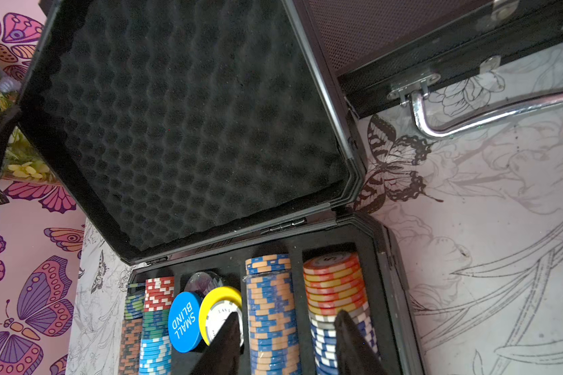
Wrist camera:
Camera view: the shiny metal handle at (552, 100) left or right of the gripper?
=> right
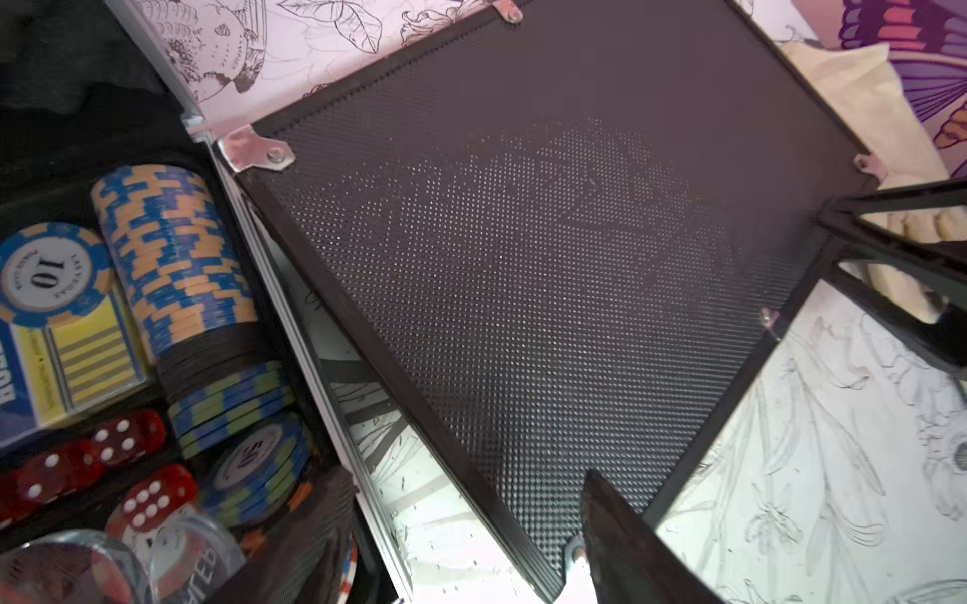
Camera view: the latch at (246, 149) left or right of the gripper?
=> left
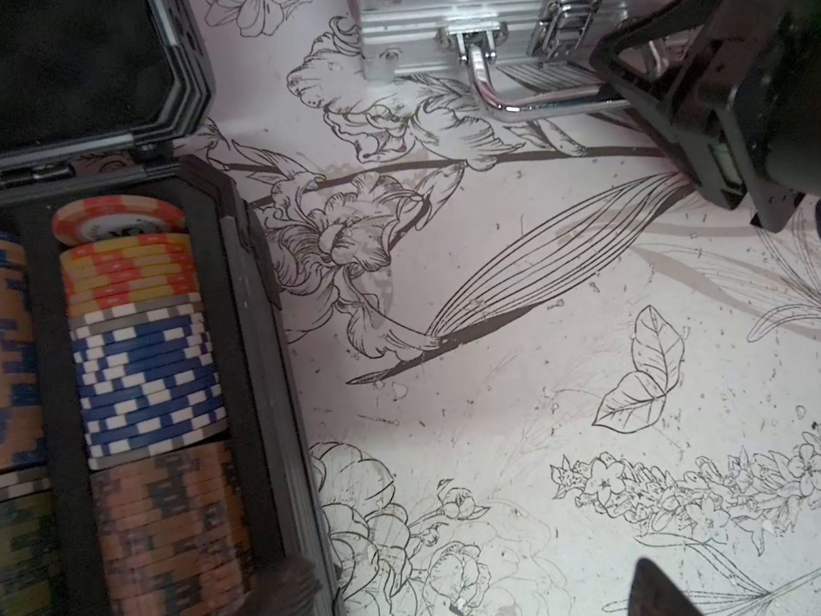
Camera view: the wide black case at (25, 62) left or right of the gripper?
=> left
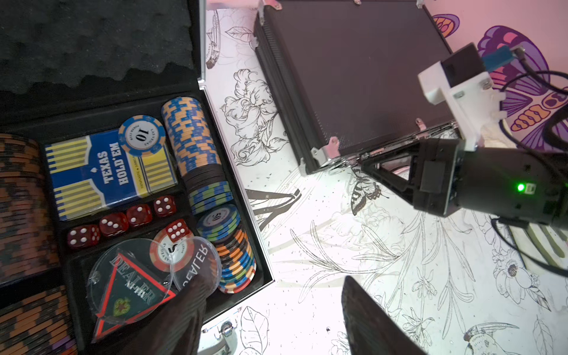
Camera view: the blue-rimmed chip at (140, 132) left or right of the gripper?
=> left
